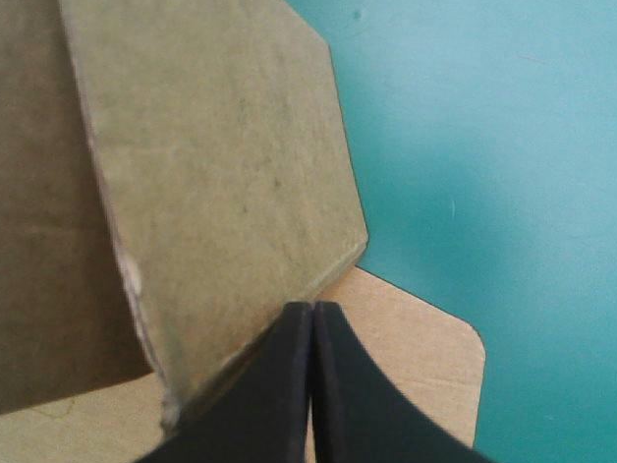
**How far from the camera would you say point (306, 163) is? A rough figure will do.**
7 inches.

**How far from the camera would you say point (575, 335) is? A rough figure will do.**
9 inches.

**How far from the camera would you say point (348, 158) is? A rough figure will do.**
9 inches.

